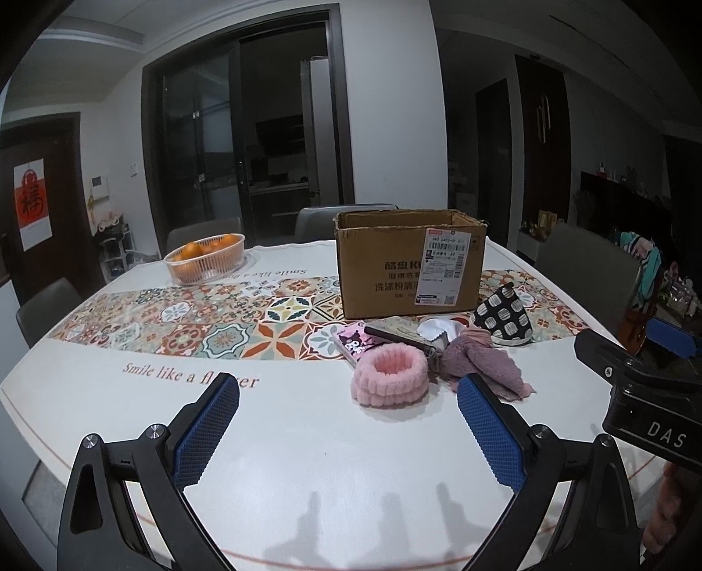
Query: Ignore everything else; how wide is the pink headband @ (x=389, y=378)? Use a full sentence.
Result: A grasp on the pink headband @ (x=389, y=378) requires a jaw opening of about 3.2 in.
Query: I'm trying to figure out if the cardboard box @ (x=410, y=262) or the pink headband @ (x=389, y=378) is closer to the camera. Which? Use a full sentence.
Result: Comparing how far the cardboard box @ (x=410, y=262) and the pink headband @ (x=389, y=378) are from the camera, the nearer is the pink headband.
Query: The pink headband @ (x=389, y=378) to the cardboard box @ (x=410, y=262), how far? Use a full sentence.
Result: distance from the pink headband @ (x=389, y=378) to the cardboard box @ (x=410, y=262) is roughly 7.7 in
